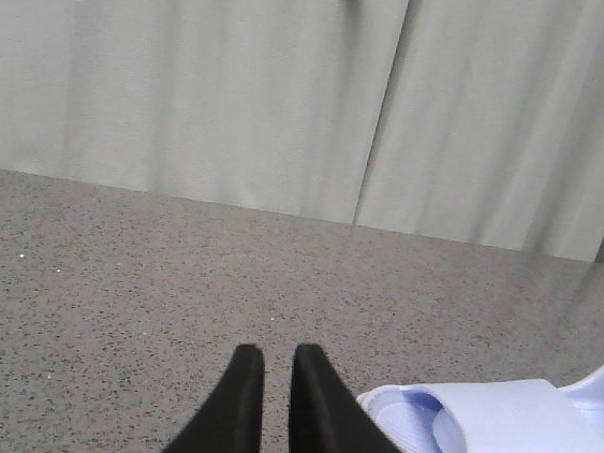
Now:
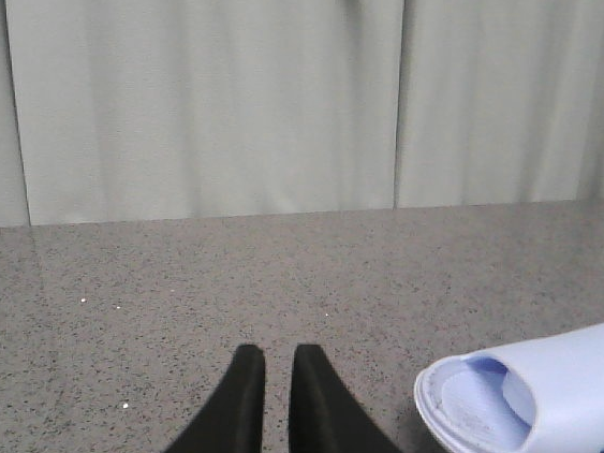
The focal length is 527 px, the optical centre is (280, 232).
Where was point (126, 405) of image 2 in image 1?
[50, 376]
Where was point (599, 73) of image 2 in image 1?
[567, 138]
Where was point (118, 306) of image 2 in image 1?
[58, 269]
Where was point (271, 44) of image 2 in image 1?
[268, 36]
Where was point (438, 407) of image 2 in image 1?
hidden
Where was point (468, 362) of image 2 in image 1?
[405, 393]
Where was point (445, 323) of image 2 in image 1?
[385, 349]
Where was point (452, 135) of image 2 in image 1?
[422, 166]
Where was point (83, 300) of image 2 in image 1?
[21, 255]
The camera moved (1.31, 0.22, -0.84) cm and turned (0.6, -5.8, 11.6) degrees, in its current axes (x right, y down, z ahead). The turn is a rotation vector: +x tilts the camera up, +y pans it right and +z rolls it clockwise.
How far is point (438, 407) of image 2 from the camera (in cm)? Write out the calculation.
Same point in image 1: hidden, so can't triangulate
Depth ≈ 26.0 cm
